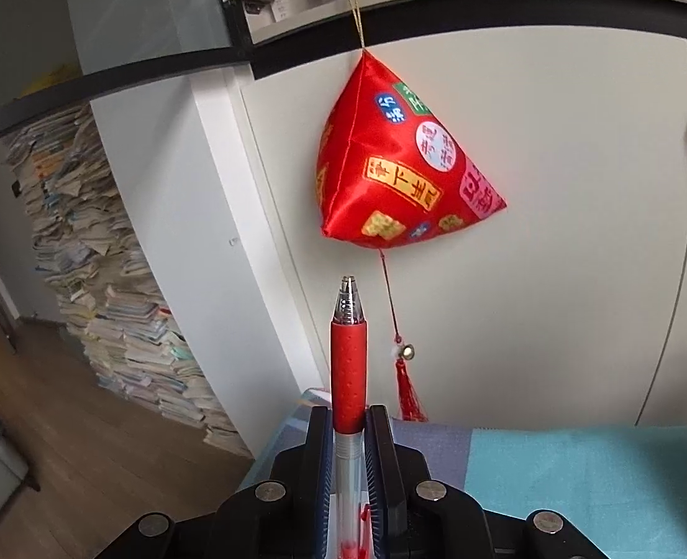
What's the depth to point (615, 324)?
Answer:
38.7 centimeters
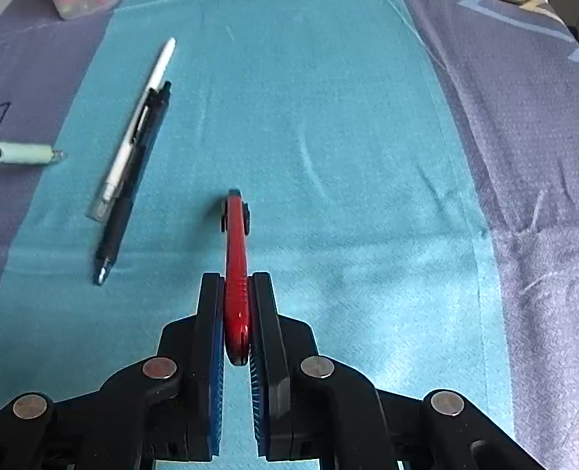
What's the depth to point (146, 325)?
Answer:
18.0 centimeters
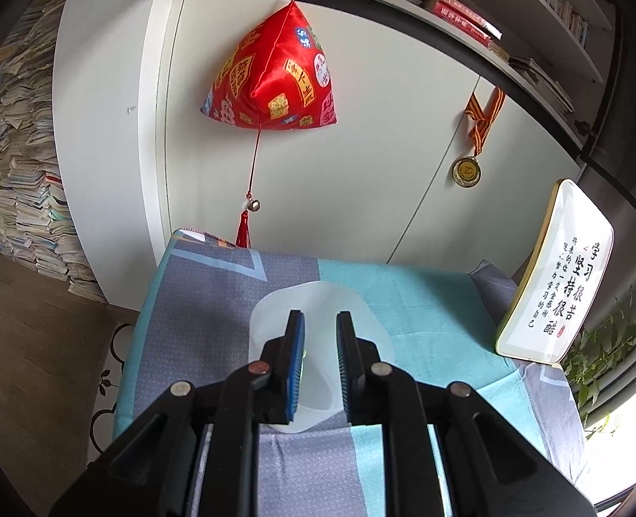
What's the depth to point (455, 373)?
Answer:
22.8 centimeters
